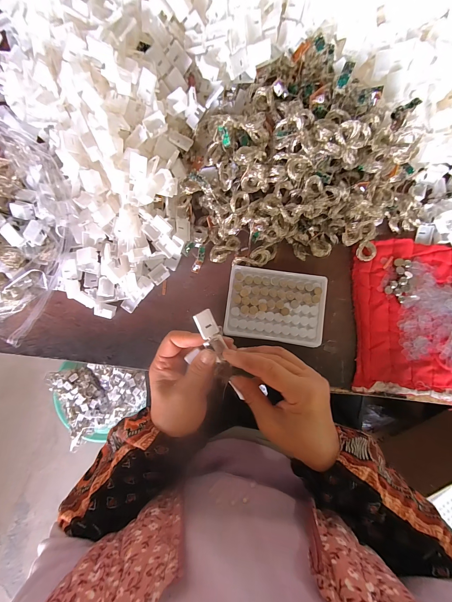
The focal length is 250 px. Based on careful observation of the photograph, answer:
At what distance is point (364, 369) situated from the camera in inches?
14.16

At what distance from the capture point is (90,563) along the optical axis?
19.2 cm

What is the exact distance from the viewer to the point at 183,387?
254 mm

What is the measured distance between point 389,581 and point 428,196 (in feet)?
1.50

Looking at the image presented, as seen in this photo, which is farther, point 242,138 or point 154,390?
point 242,138

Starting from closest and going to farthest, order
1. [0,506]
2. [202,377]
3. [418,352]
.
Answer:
1. [202,377]
2. [418,352]
3. [0,506]

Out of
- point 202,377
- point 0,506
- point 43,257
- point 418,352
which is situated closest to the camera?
point 202,377

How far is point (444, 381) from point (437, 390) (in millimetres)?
16

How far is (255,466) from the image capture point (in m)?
0.36

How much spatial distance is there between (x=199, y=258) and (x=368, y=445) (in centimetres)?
29.5

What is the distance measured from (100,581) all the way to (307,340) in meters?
0.31

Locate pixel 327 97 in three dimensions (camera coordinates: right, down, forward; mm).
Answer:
(111, -227, 314)

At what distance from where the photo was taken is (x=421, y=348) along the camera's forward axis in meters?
0.37

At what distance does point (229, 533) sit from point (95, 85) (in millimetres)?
508

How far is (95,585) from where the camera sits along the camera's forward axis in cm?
17.4

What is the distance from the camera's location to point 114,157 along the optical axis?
30.0 cm

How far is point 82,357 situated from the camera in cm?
35.0

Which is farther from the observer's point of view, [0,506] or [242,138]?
[0,506]

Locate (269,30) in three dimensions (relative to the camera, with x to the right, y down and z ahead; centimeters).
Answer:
(4.6, -30.9, 32.0)

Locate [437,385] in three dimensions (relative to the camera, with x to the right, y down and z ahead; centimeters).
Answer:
(28.3, 11.7, 35.9)

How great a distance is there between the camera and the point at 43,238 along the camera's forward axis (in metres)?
0.31

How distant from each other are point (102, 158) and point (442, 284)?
0.47 m

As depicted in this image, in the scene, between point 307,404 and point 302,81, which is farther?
point 302,81
